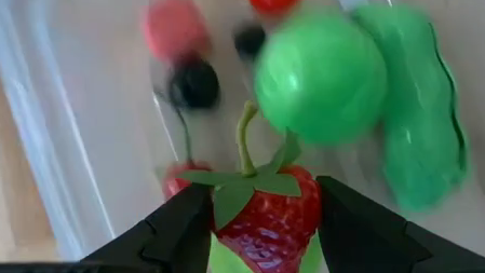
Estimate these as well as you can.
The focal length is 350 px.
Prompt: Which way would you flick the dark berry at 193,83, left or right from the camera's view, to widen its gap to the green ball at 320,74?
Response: left

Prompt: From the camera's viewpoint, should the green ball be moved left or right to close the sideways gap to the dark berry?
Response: left

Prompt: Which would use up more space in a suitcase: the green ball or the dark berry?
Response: the green ball

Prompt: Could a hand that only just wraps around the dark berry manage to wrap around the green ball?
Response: no

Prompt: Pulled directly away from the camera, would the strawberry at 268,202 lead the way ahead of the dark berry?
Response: no

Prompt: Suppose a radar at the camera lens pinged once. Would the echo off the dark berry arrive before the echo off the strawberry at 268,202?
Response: no

